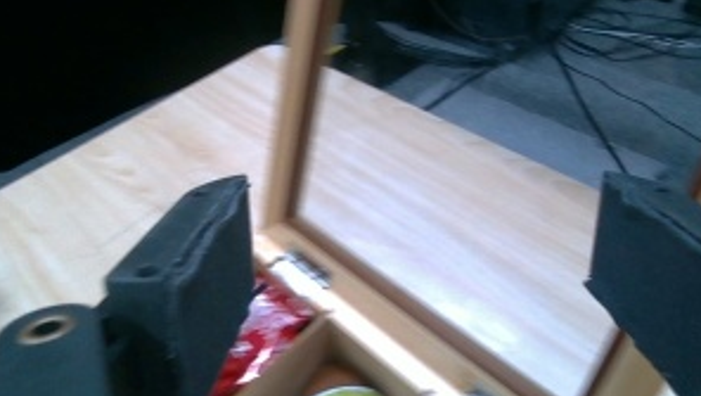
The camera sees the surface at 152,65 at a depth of 1325 millimeters.
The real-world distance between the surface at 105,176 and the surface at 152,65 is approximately 915 millimeters.
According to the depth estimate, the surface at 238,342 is 299 millimeters from the camera.
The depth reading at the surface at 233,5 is 1381 millimeters.
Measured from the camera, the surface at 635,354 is 186 millimeters away.
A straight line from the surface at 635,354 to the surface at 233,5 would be 1392 millimeters long.
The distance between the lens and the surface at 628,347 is 188 millimeters.
